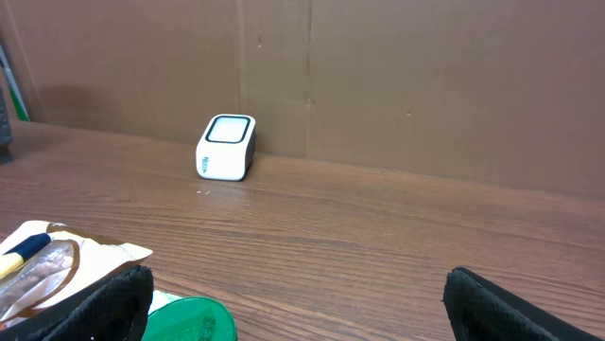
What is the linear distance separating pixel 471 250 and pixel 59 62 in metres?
0.982

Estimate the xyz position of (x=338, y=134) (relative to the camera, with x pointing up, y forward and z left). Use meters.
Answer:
(0.068, 0.616, -0.078)

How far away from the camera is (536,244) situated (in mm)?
407

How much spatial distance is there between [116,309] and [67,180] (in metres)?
0.584

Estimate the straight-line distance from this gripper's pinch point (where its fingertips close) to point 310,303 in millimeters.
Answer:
240

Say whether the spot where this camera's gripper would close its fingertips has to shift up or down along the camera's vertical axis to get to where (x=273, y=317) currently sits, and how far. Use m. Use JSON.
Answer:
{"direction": "down", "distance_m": 0.109}

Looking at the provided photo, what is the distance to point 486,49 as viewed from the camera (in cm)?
48.4

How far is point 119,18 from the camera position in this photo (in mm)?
661

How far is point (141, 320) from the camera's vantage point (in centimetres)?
9.0

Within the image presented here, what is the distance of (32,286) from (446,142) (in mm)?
608

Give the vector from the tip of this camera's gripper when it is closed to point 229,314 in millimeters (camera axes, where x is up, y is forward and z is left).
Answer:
(-60, 104, 46)

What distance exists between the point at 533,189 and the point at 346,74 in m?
0.397

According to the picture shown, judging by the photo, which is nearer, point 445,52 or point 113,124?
point 445,52

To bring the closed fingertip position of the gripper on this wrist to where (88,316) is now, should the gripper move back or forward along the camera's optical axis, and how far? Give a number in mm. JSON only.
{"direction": "back", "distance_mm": 27}

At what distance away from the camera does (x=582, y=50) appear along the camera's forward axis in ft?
1.479

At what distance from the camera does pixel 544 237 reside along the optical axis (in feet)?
1.387

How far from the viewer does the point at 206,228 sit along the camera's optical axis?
1.380ft

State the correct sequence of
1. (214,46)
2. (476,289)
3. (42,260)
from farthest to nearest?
(214,46), (42,260), (476,289)

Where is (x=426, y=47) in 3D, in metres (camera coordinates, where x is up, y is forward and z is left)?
(0.202, 0.508, -0.211)

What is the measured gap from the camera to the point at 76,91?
787 mm

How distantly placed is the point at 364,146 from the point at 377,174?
63 mm

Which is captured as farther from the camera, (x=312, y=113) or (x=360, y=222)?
(x=312, y=113)

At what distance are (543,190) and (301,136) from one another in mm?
456

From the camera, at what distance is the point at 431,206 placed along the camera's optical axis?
0.488m

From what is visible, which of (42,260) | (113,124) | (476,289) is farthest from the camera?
(113,124)

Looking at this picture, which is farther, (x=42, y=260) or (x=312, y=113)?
(x=312, y=113)

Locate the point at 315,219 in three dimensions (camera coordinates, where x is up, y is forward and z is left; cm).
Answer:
(-7.3, 45.0, -2.3)
